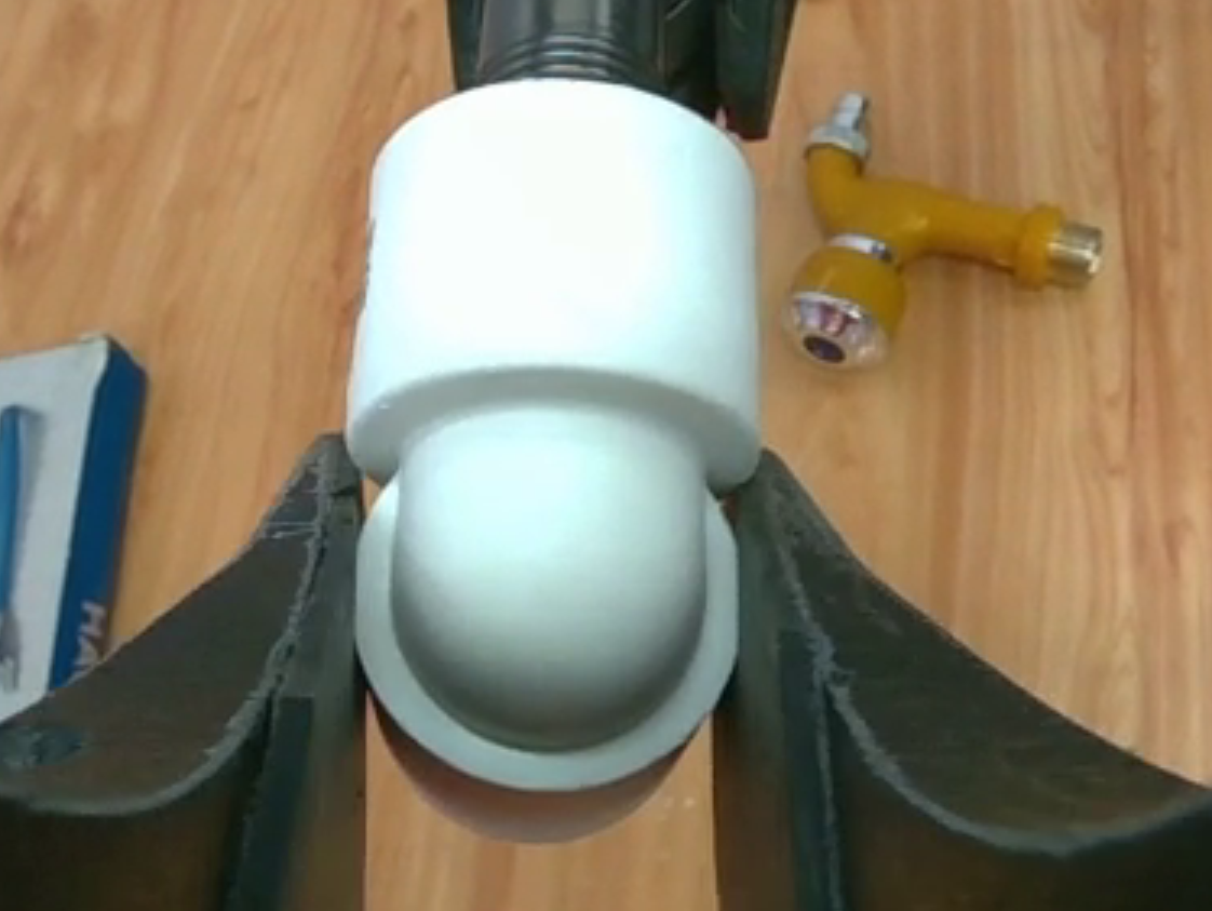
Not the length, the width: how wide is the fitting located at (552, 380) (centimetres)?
Around 3 centimetres across.

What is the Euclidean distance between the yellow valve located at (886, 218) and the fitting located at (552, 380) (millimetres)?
Roughly 386 millimetres.

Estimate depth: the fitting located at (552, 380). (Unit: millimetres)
110 millimetres, roughly.

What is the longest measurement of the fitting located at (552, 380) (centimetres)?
Roughly 6 centimetres.

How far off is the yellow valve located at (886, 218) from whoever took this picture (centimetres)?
Approximately 48 centimetres.

